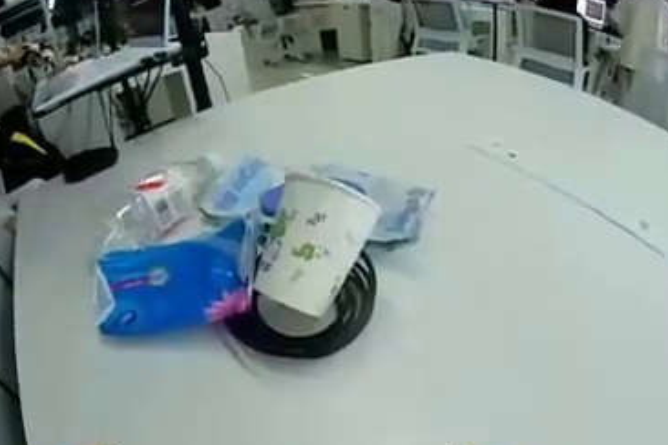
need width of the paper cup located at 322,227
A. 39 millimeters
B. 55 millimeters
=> B. 55 millimeters
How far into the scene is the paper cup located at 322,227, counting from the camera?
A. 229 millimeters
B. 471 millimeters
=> A. 229 millimeters
